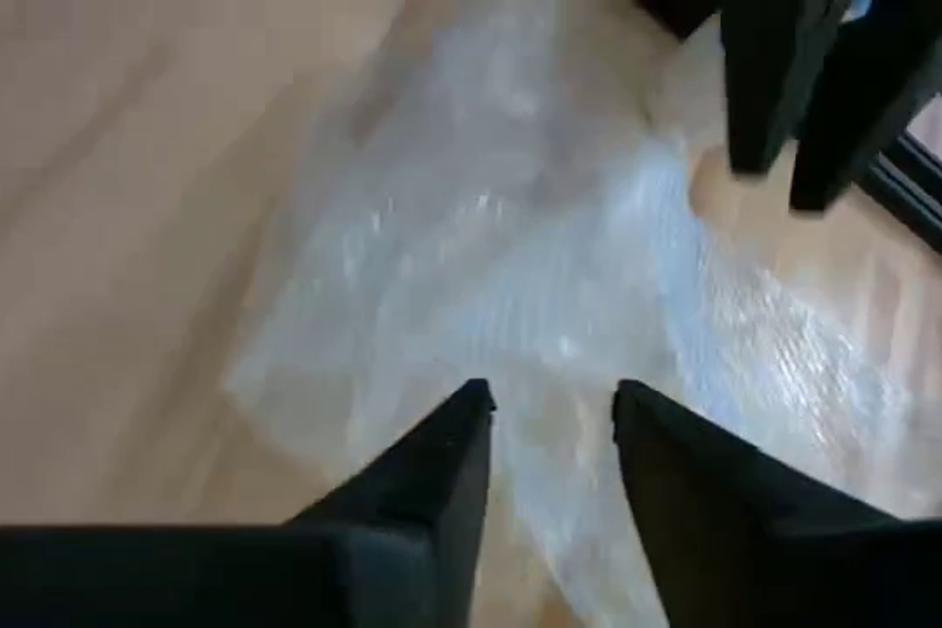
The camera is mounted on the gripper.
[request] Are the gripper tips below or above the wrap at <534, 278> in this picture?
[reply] The gripper tips appear below the wrap at <534, 278> in the picture.
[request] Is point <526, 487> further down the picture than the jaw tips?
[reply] Yes.
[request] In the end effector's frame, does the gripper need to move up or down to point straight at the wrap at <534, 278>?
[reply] Go down.
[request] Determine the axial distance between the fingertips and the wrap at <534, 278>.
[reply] 22.7 centimetres or so.
